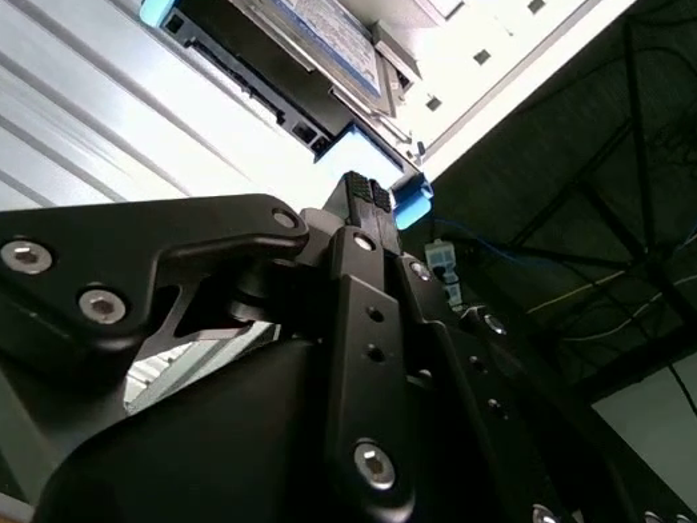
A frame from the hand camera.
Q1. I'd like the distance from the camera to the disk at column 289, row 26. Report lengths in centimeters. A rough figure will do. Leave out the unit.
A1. 18

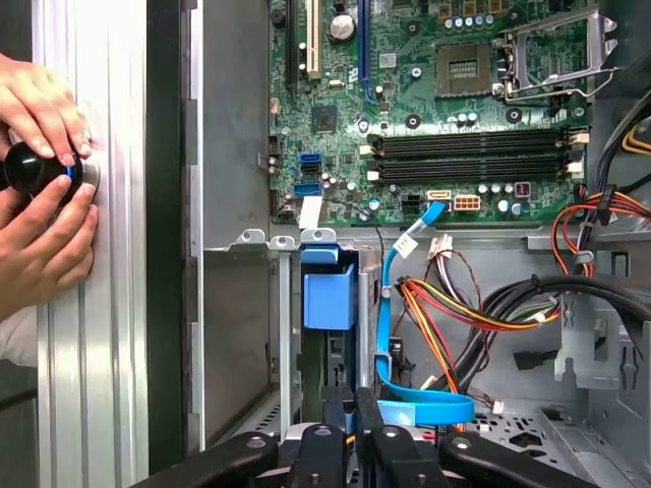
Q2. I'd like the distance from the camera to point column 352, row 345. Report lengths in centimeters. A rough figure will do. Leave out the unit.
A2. 20

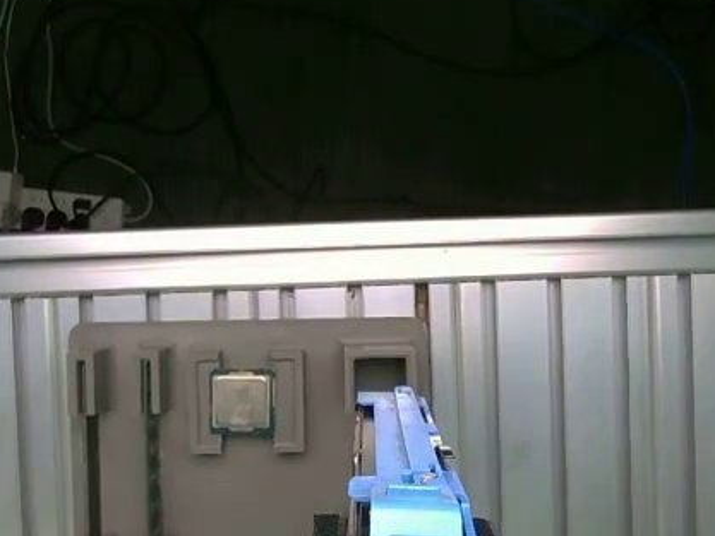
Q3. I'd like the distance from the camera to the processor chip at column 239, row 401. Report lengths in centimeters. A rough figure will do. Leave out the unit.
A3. 38

